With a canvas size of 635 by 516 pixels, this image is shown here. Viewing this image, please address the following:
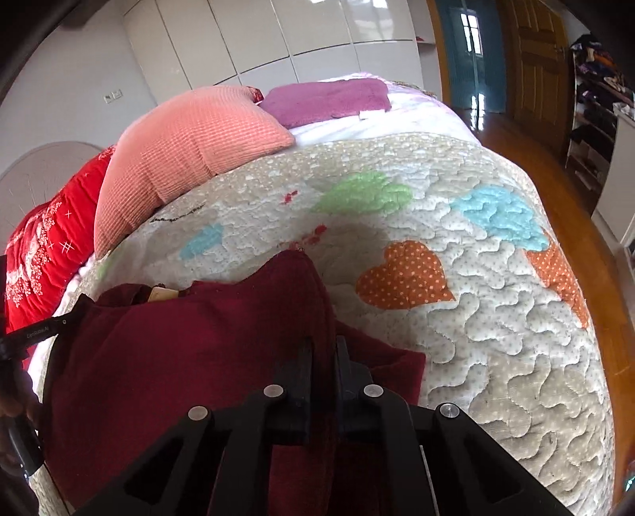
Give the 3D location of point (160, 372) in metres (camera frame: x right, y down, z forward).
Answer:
(-0.108, 0.061, 0.133)

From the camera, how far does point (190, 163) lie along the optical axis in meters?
0.31

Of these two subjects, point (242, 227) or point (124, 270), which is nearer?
point (242, 227)

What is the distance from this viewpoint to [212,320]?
0.501 feet

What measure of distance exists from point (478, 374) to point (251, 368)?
125mm

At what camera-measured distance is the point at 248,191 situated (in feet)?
0.96

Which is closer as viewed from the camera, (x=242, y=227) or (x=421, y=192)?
(x=421, y=192)

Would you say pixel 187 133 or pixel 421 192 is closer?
pixel 421 192

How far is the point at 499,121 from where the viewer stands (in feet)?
5.13

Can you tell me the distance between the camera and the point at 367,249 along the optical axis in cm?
17.5

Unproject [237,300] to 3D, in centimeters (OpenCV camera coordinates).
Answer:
(-5.5, 1.2, 15.8)

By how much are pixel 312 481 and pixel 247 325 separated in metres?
0.10

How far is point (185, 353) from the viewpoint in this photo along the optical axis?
0.460 feet

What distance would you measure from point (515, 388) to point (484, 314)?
1.95 inches

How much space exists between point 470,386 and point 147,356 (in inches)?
8.11

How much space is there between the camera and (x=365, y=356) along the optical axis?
12.1cm

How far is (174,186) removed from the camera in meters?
0.33
